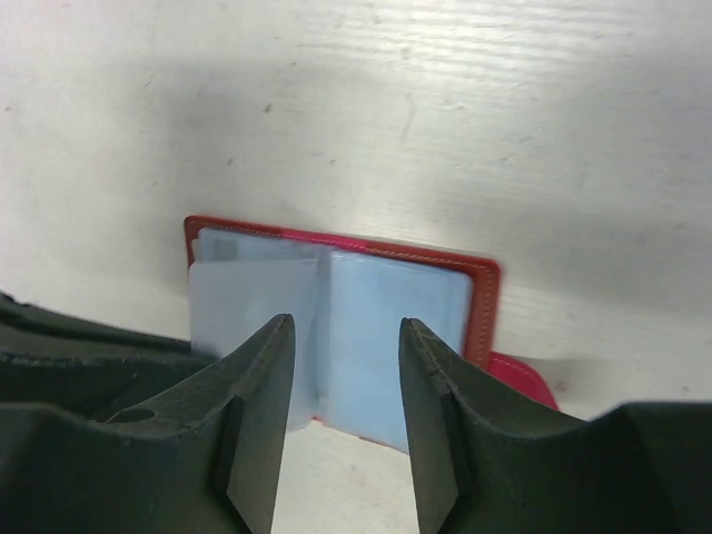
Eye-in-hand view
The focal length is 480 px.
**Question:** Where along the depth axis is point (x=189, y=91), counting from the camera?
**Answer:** About 23cm

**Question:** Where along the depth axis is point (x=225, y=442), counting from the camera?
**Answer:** About 7cm

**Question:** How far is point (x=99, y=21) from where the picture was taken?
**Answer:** About 24cm

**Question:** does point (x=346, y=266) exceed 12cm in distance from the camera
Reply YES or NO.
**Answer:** YES

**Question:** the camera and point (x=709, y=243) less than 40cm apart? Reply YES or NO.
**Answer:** YES

